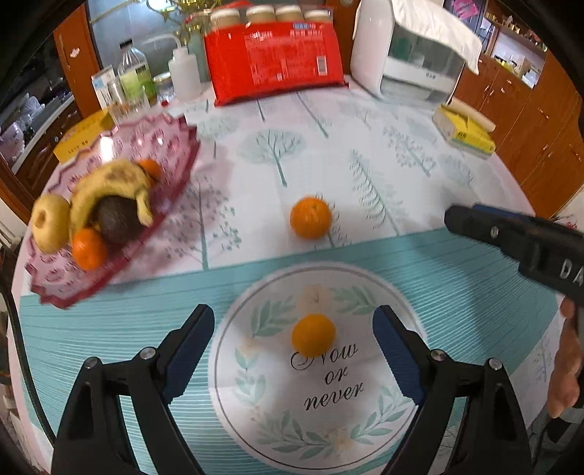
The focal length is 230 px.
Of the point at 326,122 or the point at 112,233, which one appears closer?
the point at 112,233

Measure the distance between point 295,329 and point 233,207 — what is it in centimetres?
14.7

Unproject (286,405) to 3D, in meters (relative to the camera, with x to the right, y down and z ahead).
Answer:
(-0.004, 0.130, 0.152)

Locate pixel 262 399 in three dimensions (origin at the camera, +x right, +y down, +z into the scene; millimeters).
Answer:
(-23, 125, 154)

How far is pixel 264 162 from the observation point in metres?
0.276

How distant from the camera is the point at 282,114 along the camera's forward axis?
0.338m

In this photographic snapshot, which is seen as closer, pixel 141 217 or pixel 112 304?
pixel 141 217

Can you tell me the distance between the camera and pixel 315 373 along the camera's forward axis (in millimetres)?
166

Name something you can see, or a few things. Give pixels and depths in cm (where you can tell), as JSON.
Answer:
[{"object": "yellow box", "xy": [82, 137]}, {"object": "yellow tissue pack", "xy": [465, 132], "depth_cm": 30.1}, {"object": "pink glass fruit bowl", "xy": [172, 172]}, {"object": "apple", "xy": [49, 223]}, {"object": "banana", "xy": [110, 183], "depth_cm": 15.3}, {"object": "white appliance", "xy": [402, 62]}]

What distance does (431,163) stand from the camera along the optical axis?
301 millimetres

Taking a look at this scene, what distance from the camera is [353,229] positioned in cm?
23.3

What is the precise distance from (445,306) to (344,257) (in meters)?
0.128

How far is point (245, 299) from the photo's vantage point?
0.194 metres

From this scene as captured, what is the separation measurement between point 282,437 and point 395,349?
5.35 inches

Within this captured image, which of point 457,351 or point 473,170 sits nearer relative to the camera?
point 457,351

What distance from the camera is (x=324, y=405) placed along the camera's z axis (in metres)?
0.153

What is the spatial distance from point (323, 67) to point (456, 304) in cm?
47.2

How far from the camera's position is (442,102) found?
0.388m
